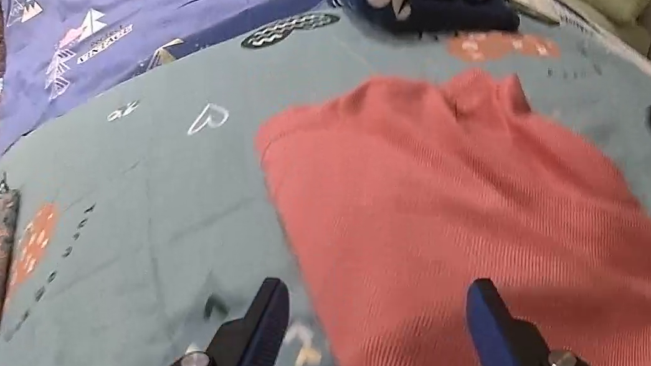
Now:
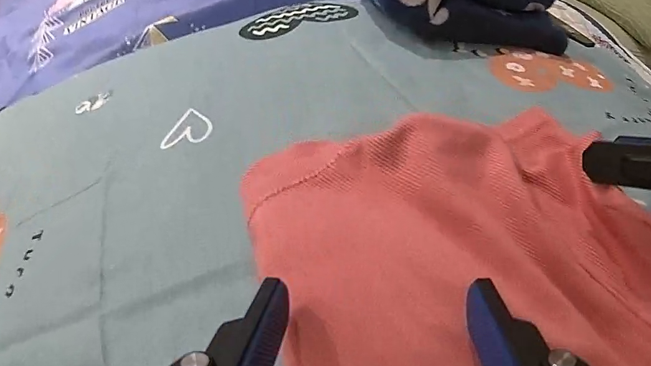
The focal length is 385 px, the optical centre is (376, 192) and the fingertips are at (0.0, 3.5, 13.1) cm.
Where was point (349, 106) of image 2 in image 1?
[338, 88]
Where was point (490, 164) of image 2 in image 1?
[432, 109]
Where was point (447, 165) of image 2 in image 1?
[404, 113]
